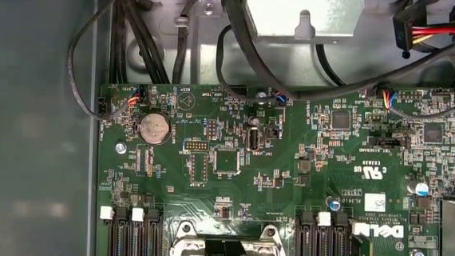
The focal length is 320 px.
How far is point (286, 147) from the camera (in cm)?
20.8
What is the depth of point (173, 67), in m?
0.23
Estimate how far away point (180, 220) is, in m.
0.21
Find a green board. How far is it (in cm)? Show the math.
Pixel: (203, 178)
Edge pixels: (98, 186), (441, 203)
Apparent size = sqrt((441 - 98)**2 + (203 - 186)**2) = 343 px
Actual size ~ 22.5 cm
Distance = focal length * actual size / apparent size = 320 * 22.5 / 343 = 21.0 cm
